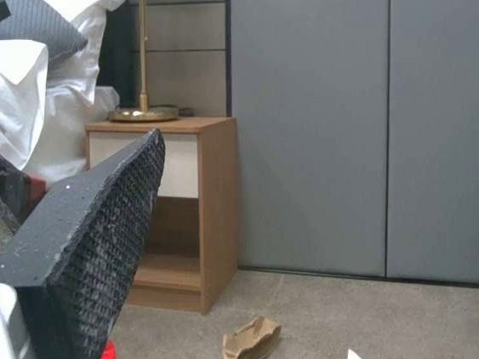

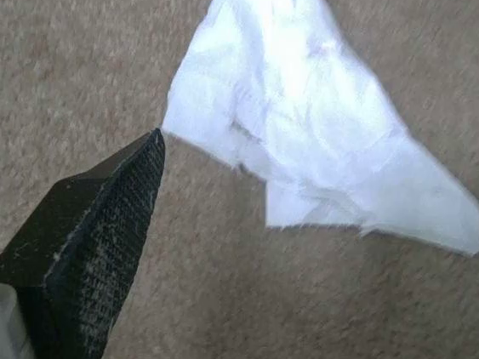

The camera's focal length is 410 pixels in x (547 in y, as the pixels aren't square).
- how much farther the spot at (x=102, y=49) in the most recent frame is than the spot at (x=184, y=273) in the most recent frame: 0.03 m
